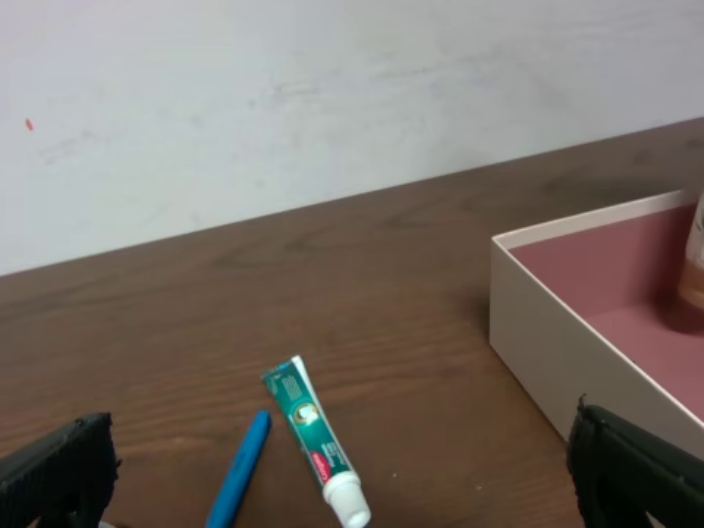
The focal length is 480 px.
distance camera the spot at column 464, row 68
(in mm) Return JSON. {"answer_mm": 586}
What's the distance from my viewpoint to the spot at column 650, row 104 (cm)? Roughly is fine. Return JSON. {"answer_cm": 67}
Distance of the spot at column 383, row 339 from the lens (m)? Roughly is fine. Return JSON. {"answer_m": 0.38}
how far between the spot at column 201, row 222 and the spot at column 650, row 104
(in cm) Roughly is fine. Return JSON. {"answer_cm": 63}
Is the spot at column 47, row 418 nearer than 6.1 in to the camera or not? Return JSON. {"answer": false}
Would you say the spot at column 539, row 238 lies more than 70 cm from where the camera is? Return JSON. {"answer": false}
